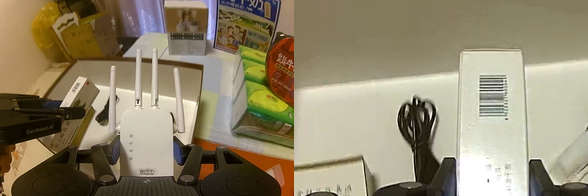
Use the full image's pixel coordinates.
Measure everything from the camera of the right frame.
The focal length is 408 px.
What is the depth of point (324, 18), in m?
0.278
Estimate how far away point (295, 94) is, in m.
0.331
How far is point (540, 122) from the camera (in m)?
0.329
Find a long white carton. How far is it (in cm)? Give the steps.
Position in the image: (491, 137)
Endpoints: (457, 164), (528, 164)
Span in the image = 528 - 457 = 71 px
Real span ≈ 2.5 cm
Depth = focal length * real span / span in the image = 408 * 2.5 / 71 = 14.4 cm
